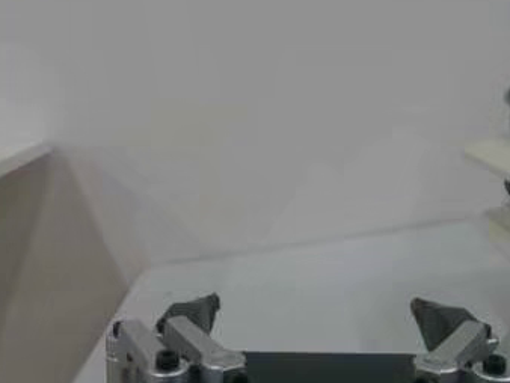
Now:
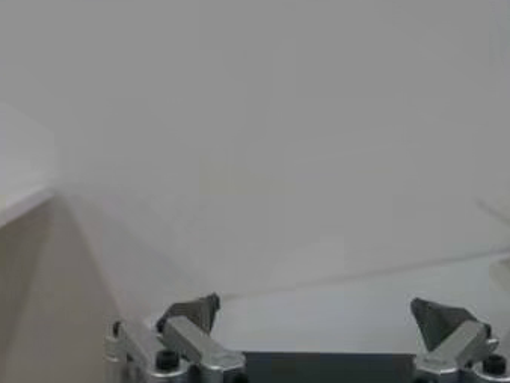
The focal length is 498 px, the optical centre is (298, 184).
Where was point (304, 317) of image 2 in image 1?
[296, 271]
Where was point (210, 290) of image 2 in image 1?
[206, 244]
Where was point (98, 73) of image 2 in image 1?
[95, 26]
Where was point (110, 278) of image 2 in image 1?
[108, 231]
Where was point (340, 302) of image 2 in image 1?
[332, 257]
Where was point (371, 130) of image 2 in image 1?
[367, 88]
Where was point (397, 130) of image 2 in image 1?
[393, 88]
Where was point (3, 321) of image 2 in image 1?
[5, 272]
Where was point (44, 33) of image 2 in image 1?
out of view
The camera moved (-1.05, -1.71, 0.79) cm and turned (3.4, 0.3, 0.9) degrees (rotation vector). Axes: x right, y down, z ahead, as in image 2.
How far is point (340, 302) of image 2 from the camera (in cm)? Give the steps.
In image 1: (332, 257)
Lens distortion: small
Corrected for the turn = (332, 257) rotated by (-3.4, -0.3, -0.9) degrees = (331, 287)
Shift in y = 287 - 302 = -15 px
Pixels from centre = 287 - 184 = 103 px
Depth = (focal length × move down - pixels from centre × move ahead) / shift = (498 × (-1.71) - 103 × 0.79) / (-15) = (-851.58 - 81.37) / (-15) = -932.95 / (-15) = 62.2 cm
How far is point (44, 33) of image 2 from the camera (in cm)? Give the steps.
In image 1: out of view, so can't triangulate
Depth ≈ 60.0 cm
